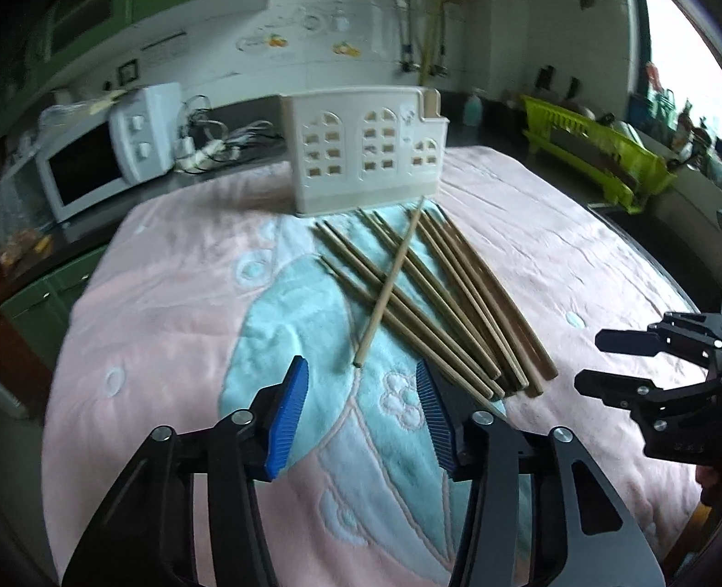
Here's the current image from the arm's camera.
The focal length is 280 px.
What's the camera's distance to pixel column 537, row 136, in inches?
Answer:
24.3
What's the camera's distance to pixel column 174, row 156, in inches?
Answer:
22.1
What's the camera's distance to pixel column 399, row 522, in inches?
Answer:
4.4
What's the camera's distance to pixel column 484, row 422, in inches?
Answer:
2.8
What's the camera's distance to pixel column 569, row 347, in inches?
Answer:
7.2
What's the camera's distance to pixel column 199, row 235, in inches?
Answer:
11.7
